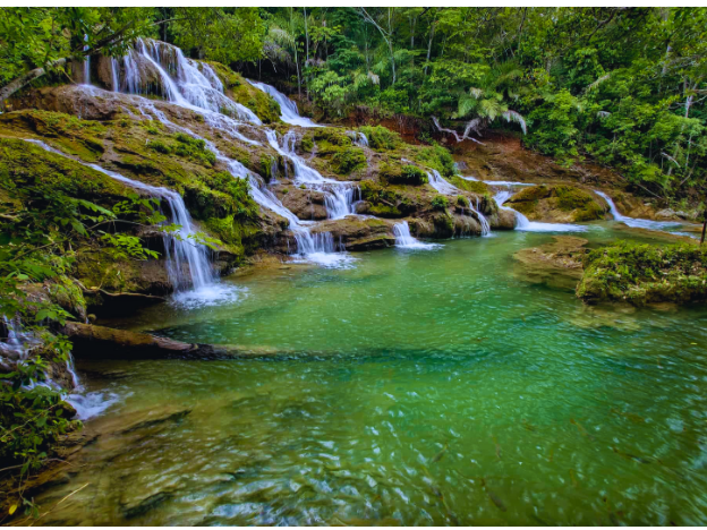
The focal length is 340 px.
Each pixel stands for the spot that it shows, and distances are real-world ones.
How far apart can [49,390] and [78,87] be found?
14.0 meters

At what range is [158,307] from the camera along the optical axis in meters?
6.07

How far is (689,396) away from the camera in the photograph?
11.0 feet

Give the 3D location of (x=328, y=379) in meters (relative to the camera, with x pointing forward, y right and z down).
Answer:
(3.75, -0.28, 1.27)

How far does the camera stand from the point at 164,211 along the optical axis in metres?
7.37

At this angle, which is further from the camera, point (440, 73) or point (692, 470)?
point (440, 73)

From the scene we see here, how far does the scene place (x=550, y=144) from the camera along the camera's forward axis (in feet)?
79.6

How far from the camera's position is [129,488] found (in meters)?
2.28

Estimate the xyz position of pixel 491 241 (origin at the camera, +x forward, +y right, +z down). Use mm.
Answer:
(12587, 5116, -858)

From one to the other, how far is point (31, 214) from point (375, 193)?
12211mm

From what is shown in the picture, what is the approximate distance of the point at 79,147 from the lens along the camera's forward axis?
7.82 metres

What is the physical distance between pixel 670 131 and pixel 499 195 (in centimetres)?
1165

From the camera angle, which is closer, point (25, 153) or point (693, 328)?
point (693, 328)

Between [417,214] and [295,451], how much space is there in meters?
11.7

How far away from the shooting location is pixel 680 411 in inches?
124

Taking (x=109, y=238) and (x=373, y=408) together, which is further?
(x=373, y=408)

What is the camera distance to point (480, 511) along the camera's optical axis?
7.27 ft

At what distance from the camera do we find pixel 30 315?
316cm

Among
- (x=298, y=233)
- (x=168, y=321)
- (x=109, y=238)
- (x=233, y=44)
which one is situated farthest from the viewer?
(x=298, y=233)

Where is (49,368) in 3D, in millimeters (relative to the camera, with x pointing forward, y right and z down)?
(3061, -2696, 920)

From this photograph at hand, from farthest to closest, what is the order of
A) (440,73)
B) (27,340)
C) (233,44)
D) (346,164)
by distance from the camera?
(440,73) → (346,164) → (233,44) → (27,340)

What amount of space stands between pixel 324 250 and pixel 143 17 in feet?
25.6

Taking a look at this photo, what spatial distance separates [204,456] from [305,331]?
2527 millimetres
